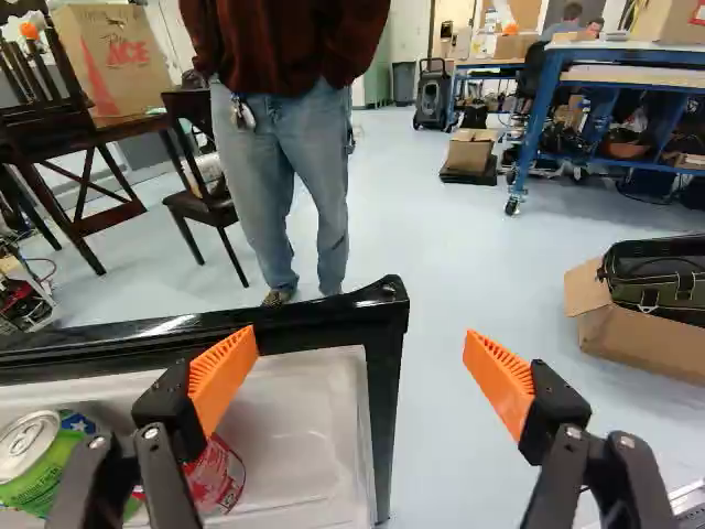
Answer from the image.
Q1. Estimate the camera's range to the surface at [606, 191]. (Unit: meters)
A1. 2.17 meters

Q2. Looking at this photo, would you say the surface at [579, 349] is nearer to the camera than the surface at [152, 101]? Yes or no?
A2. Yes

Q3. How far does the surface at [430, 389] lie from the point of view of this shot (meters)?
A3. 0.97 meters

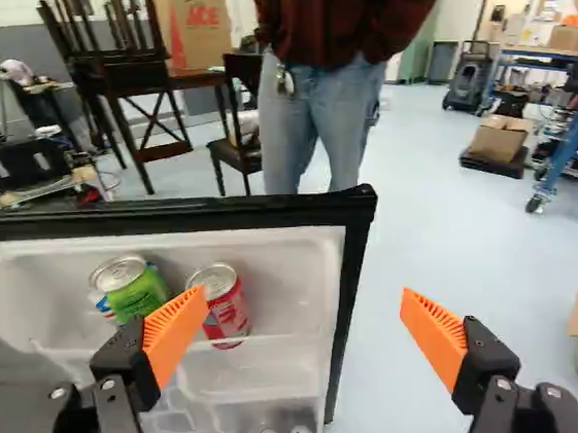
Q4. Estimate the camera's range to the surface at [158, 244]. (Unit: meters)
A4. 0.28 meters

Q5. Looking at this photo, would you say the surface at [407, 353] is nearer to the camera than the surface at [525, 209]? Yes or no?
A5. Yes

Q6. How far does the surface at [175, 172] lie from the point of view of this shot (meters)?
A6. 2.40 meters

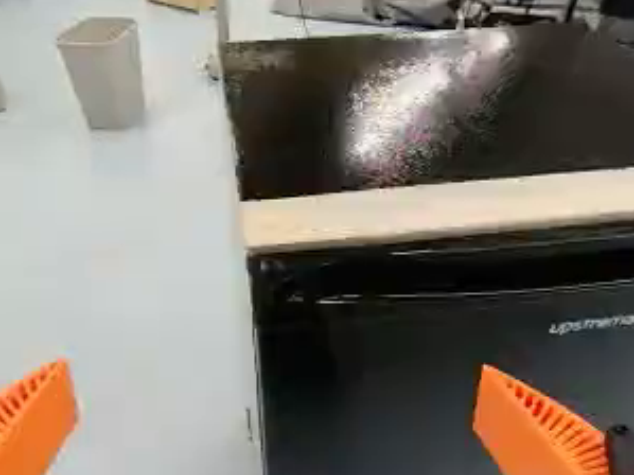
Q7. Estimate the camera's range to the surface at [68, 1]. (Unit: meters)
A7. 3.84 meters

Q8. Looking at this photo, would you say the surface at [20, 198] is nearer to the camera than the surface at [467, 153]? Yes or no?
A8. No

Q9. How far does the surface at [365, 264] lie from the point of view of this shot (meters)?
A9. 0.32 meters

